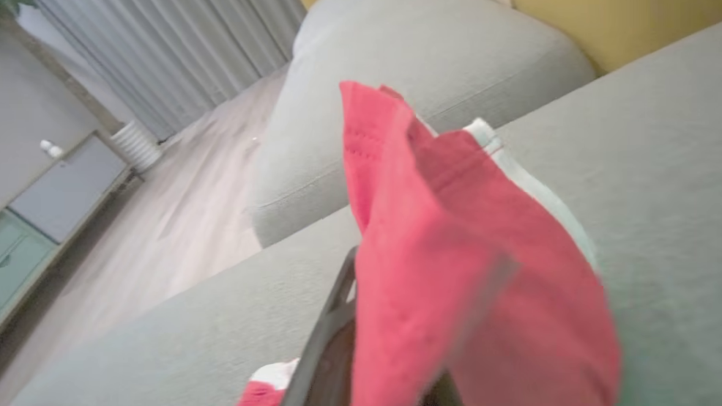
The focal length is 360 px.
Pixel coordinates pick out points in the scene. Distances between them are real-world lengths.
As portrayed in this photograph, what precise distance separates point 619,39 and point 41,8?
431.4 centimetres

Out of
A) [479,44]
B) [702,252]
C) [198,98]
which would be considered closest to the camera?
[702,252]

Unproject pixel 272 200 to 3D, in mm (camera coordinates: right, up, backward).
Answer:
(-136, 3, -560)

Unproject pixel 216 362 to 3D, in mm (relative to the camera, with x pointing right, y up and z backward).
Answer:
(-110, -121, -267)

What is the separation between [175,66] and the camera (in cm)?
350.4

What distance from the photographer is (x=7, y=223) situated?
1868mm

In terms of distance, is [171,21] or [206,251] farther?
[171,21]

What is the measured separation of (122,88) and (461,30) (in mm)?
3937

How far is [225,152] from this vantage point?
223.7 centimetres

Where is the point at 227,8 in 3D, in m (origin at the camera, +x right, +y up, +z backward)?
(-1.172, 1.705, -3.278)

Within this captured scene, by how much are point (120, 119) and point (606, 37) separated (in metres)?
3.738

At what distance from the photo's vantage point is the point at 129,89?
357.8cm

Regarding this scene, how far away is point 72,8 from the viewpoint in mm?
3163

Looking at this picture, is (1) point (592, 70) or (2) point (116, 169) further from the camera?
(2) point (116, 169)

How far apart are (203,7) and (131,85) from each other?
3.479 feet

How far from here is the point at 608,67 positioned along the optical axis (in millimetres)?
477

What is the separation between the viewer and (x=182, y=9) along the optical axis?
324.8 cm

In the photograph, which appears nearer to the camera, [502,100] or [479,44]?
[502,100]

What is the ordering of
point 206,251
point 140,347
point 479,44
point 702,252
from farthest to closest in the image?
1. point 206,251
2. point 479,44
3. point 140,347
4. point 702,252

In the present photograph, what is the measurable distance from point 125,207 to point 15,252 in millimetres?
808

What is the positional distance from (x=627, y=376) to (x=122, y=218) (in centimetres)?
281.9

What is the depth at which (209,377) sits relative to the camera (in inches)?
10.15

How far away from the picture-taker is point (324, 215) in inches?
21.29
